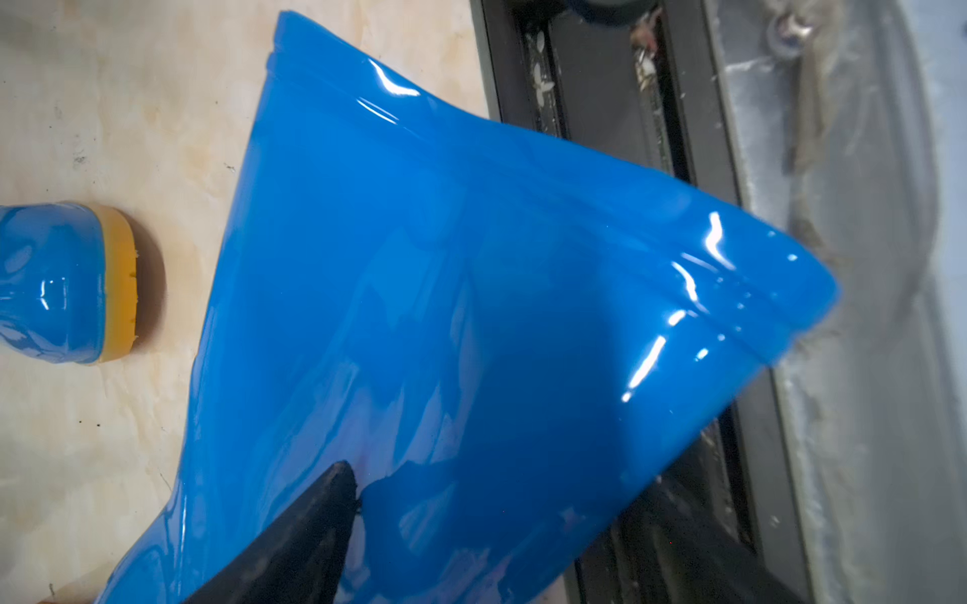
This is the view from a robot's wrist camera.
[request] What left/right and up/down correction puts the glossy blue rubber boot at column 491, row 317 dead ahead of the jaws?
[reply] 0.1 inches to the right; 1.4 inches up
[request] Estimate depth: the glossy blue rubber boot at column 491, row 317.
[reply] 4.0 inches
